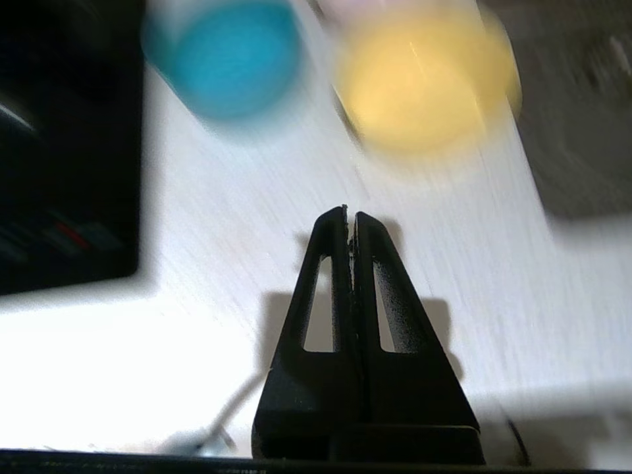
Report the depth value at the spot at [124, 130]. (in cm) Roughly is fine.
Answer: 38
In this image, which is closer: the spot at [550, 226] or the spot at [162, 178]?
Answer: spot at [550, 226]
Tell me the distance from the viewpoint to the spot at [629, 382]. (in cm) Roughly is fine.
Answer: 27
